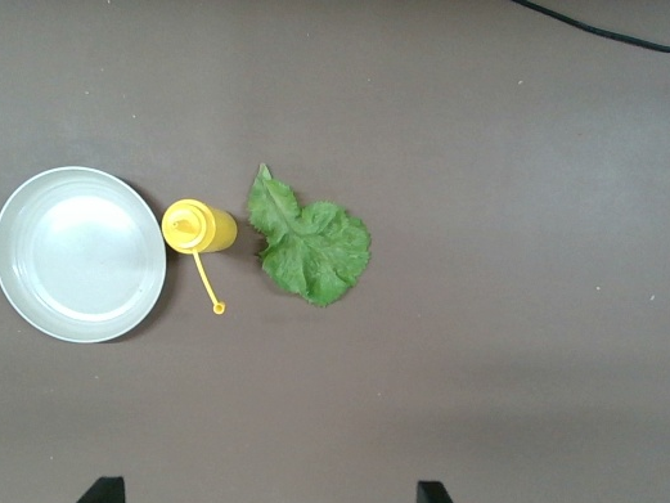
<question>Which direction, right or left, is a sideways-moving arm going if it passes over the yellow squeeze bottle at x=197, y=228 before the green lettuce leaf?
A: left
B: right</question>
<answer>B</answer>
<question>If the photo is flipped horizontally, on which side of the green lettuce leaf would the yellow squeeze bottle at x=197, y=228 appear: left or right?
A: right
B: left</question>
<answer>A</answer>
